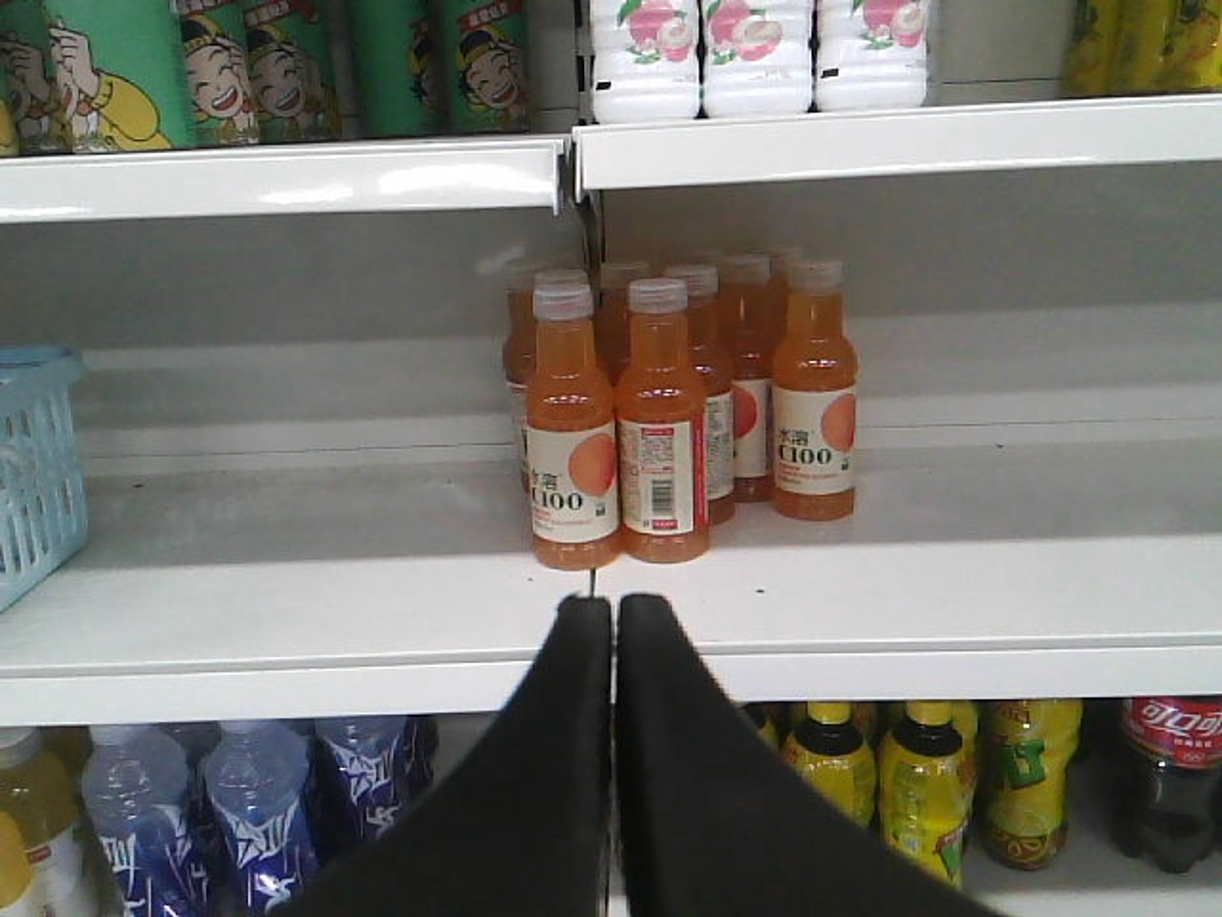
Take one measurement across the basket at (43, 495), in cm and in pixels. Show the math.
Real span ≈ 16.8 cm
Edges: (43, 348), (43, 577)
Span in the image = 577 − 348 = 229 px
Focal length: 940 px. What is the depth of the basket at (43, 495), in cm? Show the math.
Distance from the camera = focal length × real span ÷ span in the image = 940 × 16.8 ÷ 229 = 69.0 cm
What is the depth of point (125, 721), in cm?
56.8
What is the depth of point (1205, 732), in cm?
70.8
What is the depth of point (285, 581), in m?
0.668
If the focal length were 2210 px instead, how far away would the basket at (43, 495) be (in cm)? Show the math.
Distance from the camera = focal length × real span ÷ span in the image = 2210 × 16.8 ÷ 229 = 162.1 cm
